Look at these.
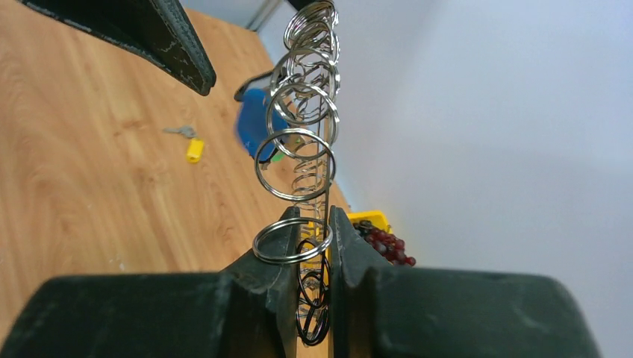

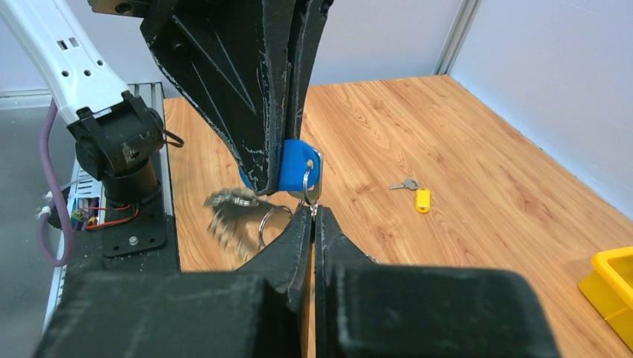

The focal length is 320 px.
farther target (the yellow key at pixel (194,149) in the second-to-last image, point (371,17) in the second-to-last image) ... Point (371,17) in the second-to-last image
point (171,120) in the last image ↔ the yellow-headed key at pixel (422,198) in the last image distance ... 459 mm
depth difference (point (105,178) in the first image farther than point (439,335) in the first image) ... 366 mm
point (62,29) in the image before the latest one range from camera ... 459 mm
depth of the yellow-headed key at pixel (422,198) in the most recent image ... 506 mm
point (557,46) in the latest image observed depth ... 621 mm
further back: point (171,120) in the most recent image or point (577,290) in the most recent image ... Point (171,120) in the most recent image
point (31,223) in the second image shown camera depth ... 400 mm
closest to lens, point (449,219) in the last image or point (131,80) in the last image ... Point (449,219) in the last image
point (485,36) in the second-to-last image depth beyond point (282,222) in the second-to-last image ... 468 mm
